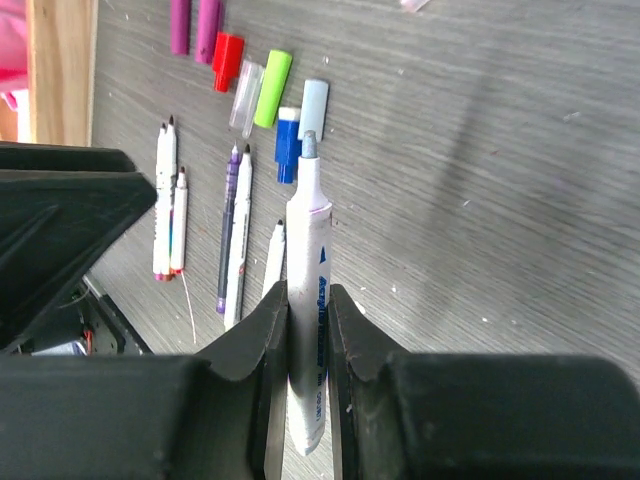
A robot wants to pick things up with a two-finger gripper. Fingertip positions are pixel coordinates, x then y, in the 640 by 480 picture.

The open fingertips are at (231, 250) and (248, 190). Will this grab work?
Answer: No

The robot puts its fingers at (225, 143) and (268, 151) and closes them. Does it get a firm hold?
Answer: No

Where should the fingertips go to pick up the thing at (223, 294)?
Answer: [[219, 229], [258, 247]]

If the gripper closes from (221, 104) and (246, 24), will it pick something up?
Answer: Yes

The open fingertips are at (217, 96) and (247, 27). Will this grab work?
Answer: Yes

